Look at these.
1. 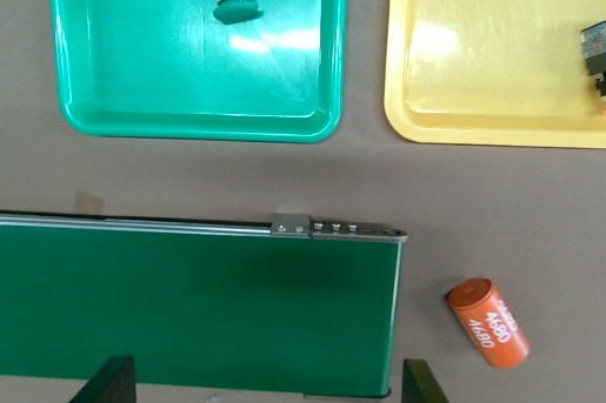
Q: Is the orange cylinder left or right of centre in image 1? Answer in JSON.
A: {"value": "right"}
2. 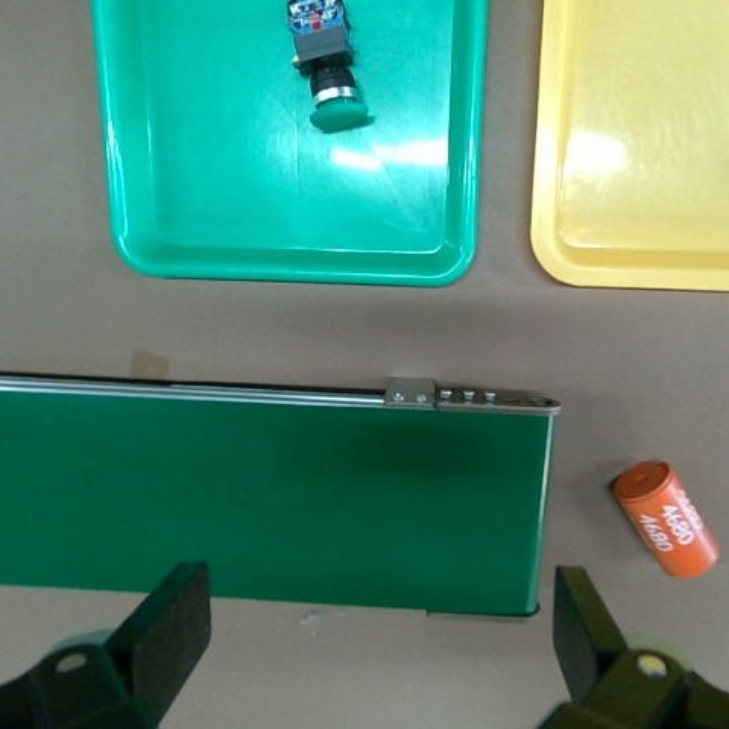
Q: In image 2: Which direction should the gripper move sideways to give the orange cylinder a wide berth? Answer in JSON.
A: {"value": "left"}
